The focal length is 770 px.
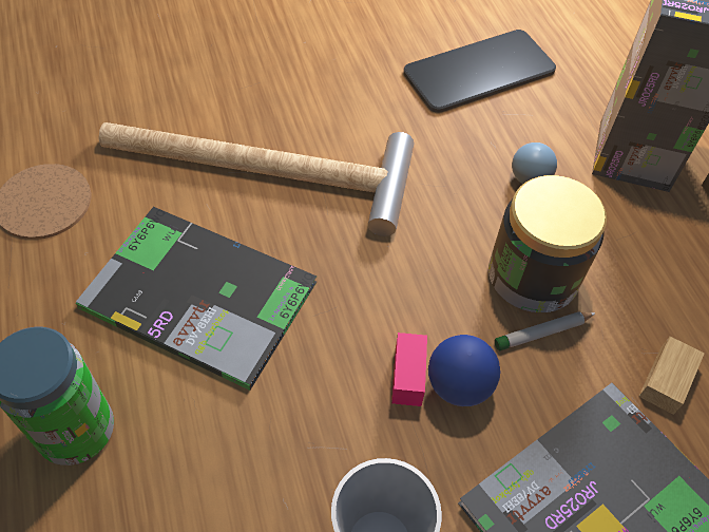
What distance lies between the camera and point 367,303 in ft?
2.224

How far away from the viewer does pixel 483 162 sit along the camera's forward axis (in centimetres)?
77.6

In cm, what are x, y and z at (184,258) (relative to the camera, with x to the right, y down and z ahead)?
(-15.3, -0.7, 68.7)

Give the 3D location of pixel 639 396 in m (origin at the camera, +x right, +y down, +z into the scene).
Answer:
(0.234, 0.107, 0.634)

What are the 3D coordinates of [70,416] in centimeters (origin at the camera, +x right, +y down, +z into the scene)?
(-19.6, 10.4, 52.6)

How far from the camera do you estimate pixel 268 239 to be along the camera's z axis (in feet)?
2.343

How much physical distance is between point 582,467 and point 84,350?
1.355 ft

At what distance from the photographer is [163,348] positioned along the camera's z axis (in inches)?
25.44

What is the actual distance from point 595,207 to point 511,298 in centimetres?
10.6

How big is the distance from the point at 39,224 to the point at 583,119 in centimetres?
55.7

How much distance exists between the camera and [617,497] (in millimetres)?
575

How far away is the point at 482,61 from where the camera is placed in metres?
0.848

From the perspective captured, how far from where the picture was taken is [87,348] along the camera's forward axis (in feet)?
2.114

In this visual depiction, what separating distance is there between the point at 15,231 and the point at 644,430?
22.57 inches

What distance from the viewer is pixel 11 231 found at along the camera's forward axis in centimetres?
70.5

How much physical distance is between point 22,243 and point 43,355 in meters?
0.232

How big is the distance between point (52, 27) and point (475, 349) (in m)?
0.621

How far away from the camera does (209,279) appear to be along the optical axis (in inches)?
26.59
